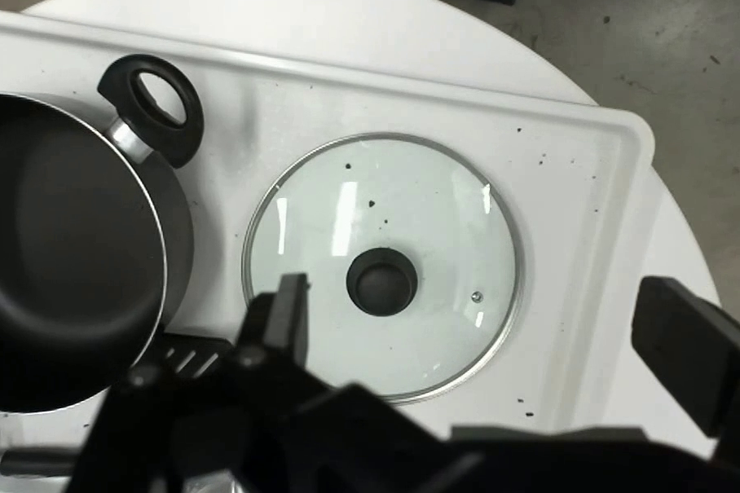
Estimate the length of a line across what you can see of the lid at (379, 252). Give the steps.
Real size ~ 24.6 cm
Edge pixels: (296, 163), (483, 365)
Size in the image = sqrt((483 - 296)**2 + (365 - 163)**2) = 275 px
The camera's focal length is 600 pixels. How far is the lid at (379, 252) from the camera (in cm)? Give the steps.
Depth = focal length * real size / size in the image = 600 * 24.6 / 275 = 53.7 cm
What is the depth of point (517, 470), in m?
0.084
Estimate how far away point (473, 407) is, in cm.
55.0
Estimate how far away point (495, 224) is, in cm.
51.9
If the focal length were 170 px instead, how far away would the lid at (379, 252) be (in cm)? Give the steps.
Depth = focal length * real size / size in the image = 170 * 24.6 / 275 = 15.2 cm
